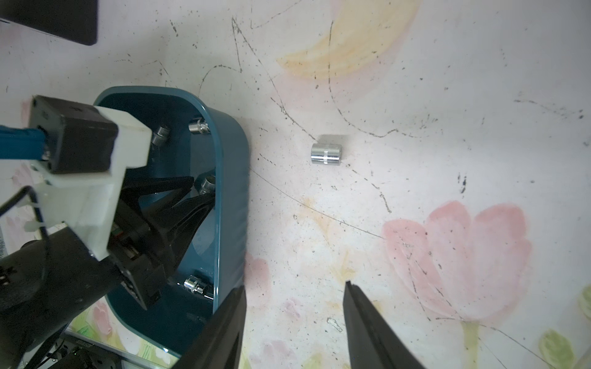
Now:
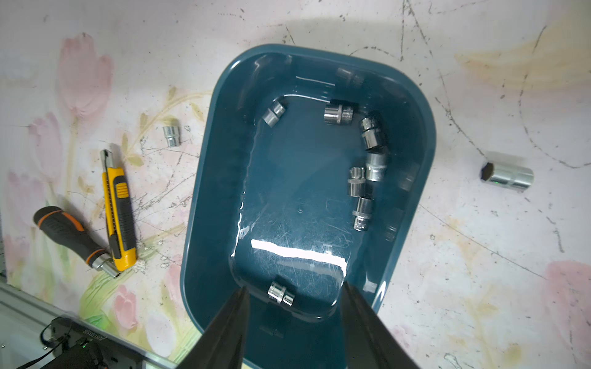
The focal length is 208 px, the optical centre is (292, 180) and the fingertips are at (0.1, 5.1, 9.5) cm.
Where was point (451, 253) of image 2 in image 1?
[311, 228]
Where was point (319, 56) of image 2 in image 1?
[137, 91]
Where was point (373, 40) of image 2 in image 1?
[218, 60]
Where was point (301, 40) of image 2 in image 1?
[172, 70]
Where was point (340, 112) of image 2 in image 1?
[199, 124]
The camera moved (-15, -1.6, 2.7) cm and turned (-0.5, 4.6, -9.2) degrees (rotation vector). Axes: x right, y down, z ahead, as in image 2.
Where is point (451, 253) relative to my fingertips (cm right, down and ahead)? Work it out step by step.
Same point in image 1: (311, 228)
Lens distortion: small
With the camera's turn undone = (311, 228) rotated by (0.5, -4.6, 9.2) degrees = (287, 227)
Parallax in x = 287 - 451 = -164 px
Pixels from centre = 287 - 292 = -5 px
Depth = (focal length * move right - pixels from centre * move ahead) / parallax = (208 * (-15) - (-5) * 2.7) / (-164) = (-3120 - (-13.5)) / (-164) = -3106.5 / (-164) = 18.9 cm
Right of the camera ~ 14.5 cm
Down from the camera ~ 6.2 cm
Offset = (right, down, depth) - fingertips = (14.5, 6.2, 18.9) - (0.1, 5.1, 9.5) = (14.4, 1.1, 9.4) cm
If I closed now, would that point be between the fingertips? no
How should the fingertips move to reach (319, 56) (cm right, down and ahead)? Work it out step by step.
Same point in image 1: (137, 91)
Lens distortion: small
With the camera's turn undone = (137, 91) rotated by (0.5, -4.6, 9.2) degrees = (127, 56)
Parallax in x = 127 - 319 = -192 px
Pixels from centre = 127 - 292 = -165 px
Depth = (focal length * move right - pixels from centre * move ahead) / parallax = (208 * (-15) - (-165) * 2.7) / (-192) = (-3120 - (-445.5)) / (-192) = -2674.5 / (-192) = 13.9 cm
Right of the camera ~ 1.8 cm
Down from the camera ~ -7.8 cm
Offset = (right, down, depth) - fingertips = (1.8, -7.8, 13.9) - (0.1, 5.1, 9.5) = (1.7, -12.9, 4.4) cm
If I closed now, would that point be between the fingertips? no
